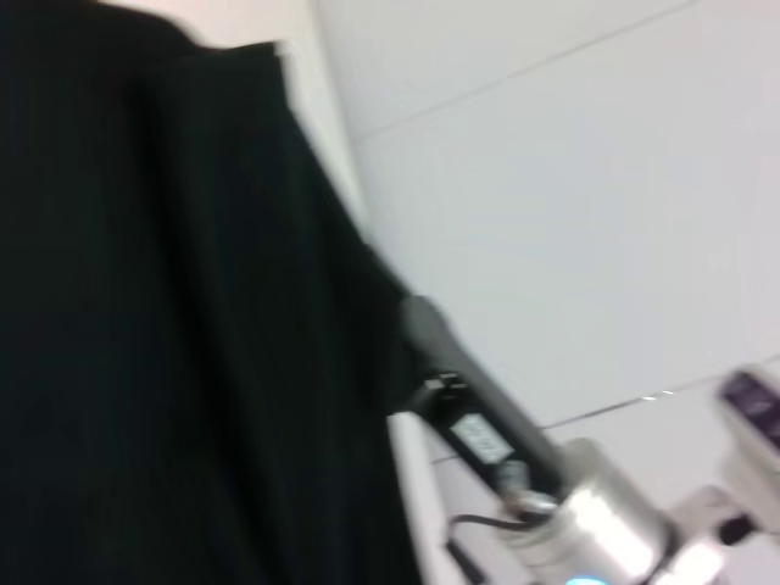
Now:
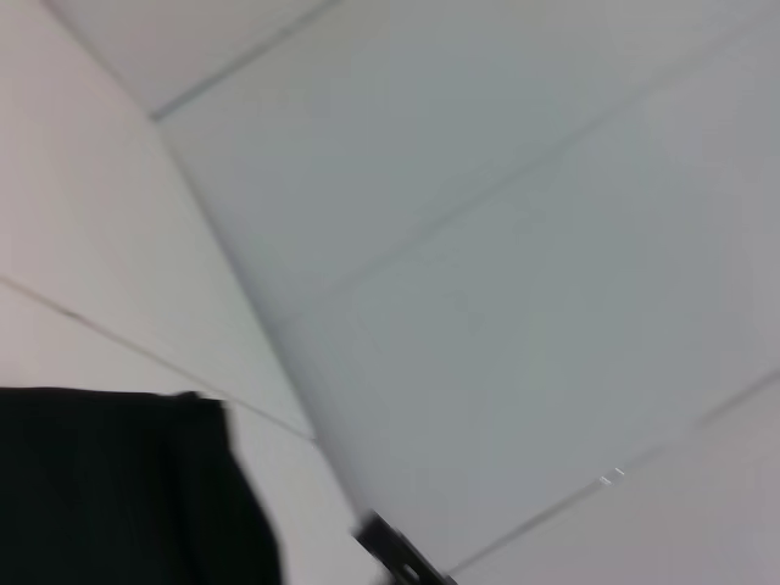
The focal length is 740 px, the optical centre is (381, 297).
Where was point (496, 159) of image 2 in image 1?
out of view
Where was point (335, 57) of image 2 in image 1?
out of view
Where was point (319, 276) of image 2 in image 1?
[406, 68]
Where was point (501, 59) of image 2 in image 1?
out of view
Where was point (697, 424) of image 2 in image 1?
out of view
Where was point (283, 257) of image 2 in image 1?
[366, 39]
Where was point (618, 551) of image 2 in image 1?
[704, 451]
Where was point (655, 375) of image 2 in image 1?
out of view
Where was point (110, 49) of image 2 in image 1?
out of view
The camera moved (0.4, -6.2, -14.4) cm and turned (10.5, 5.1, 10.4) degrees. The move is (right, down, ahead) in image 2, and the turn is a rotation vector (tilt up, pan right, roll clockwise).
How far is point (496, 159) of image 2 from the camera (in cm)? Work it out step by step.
Match in image 1: out of view, so can't triangulate
Depth by eye ≈ 94.9 cm
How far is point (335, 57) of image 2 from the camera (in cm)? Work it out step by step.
Match in image 1: out of view, so can't triangulate
Depth by eye ≈ 105.5 cm
